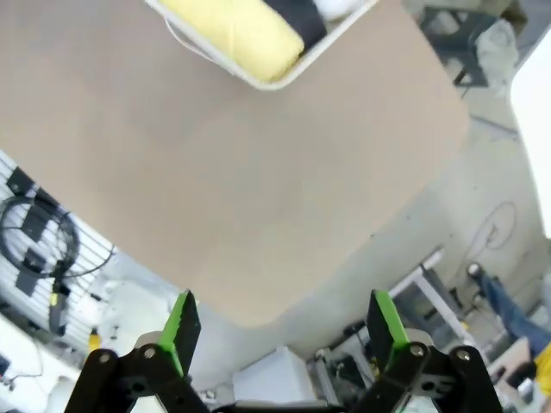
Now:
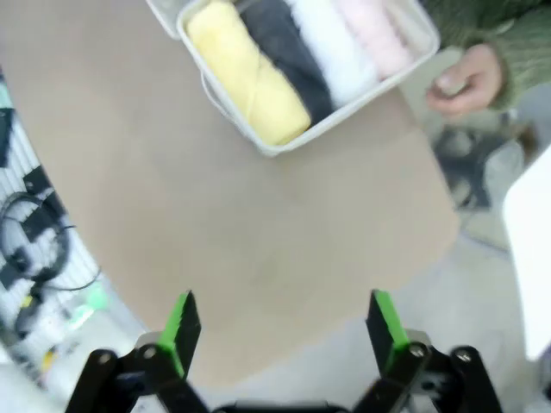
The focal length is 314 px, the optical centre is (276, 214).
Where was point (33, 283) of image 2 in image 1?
[52, 279]
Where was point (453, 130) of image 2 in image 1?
[435, 10]
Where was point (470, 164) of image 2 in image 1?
[462, 45]
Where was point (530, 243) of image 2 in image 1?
[539, 129]
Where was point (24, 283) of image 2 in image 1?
[43, 282]
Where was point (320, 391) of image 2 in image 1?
[348, 287]
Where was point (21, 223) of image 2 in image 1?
[20, 228]
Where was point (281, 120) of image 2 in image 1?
[271, 50]
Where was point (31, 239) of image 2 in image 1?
[35, 238]
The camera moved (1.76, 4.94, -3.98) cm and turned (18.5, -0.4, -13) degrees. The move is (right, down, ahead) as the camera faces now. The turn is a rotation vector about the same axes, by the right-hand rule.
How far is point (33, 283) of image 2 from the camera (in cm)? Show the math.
In image 1: (52, 279)
Lens distortion: too large to triangulate
Depth ≈ 59.0 cm
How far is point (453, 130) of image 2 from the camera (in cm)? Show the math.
In image 1: (435, 10)
Lens distortion: too large to triangulate
Depth ≈ 144.4 cm
